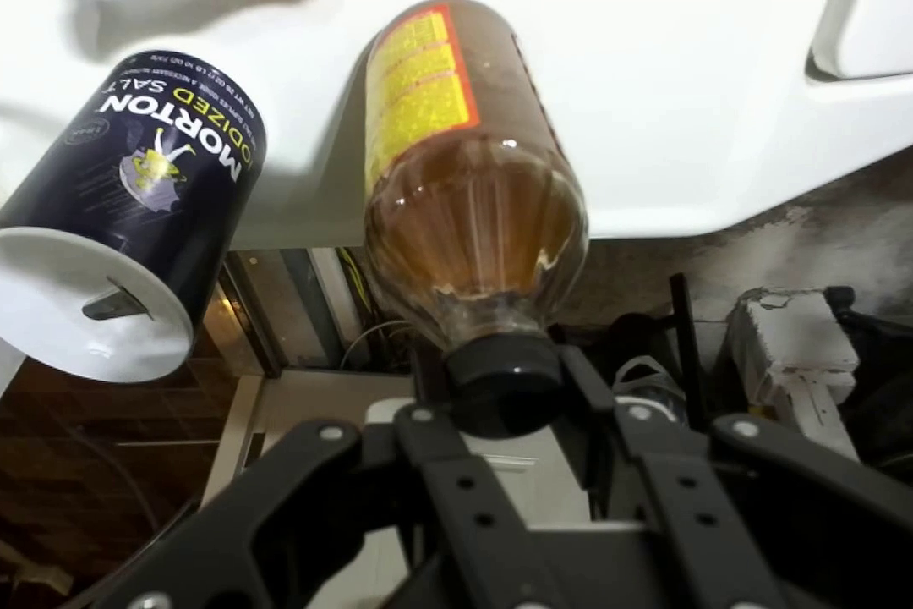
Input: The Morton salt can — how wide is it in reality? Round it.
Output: 0.08 m
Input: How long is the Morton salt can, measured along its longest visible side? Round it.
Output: 0.15 m
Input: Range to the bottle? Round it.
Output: 0.16 m
